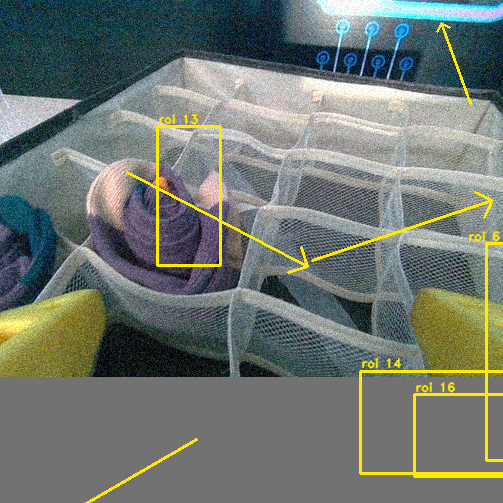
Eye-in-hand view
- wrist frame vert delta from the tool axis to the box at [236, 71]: 4.4 cm up
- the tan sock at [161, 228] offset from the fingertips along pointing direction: 5.1 cm
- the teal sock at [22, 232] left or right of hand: left
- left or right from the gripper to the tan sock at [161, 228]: left
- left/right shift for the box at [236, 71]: 1.9 cm left
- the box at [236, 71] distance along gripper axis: 26.4 cm
